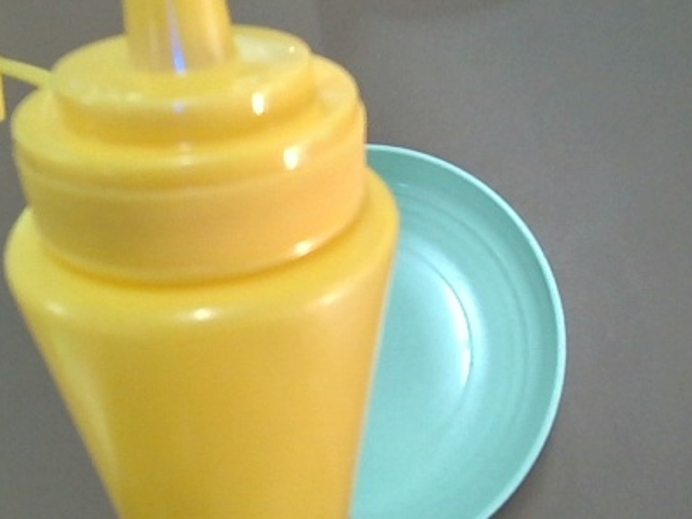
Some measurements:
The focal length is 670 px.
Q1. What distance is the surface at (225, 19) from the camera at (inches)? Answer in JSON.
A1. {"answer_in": 2.7}

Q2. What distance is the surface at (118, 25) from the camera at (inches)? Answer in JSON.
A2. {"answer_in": 17.4}

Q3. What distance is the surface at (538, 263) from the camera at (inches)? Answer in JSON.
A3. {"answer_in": 11.4}

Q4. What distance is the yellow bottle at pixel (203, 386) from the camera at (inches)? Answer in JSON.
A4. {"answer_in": 2.5}

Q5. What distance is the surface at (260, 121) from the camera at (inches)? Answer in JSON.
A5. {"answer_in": 2.5}

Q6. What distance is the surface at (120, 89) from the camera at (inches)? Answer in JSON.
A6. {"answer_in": 2.4}

